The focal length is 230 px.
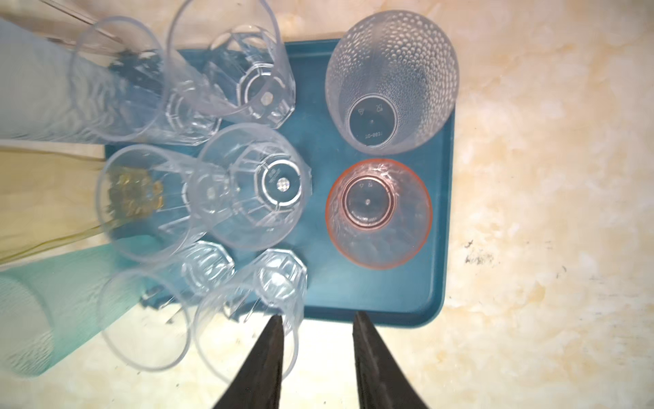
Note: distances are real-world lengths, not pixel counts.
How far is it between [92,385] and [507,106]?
0.597m

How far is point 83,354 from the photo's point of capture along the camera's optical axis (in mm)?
311

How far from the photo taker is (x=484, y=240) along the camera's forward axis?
23.3 centimetres

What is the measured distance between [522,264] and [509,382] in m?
0.119

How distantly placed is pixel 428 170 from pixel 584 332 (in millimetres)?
215

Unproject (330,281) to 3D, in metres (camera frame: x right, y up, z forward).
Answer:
(0.013, -0.087, 0.255)

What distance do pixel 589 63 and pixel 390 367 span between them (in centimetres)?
31.3

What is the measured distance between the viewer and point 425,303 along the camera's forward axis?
0.799 feet

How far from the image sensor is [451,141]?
22.5 centimetres

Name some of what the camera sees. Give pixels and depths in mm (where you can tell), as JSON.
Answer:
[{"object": "teal-blue tray", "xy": [371, 294], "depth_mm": 251}, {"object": "pinkish glass", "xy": [378, 212]}]

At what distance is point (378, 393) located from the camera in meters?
0.064

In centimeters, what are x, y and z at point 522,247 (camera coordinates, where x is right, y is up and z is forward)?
(20.4, -4.7, 22.9)

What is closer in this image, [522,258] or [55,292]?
[55,292]

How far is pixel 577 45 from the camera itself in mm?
210

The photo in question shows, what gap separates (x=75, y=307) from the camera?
0.597 ft

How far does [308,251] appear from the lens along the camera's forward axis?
0.837 ft

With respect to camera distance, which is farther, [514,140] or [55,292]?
[514,140]

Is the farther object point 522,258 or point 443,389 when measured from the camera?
point 443,389
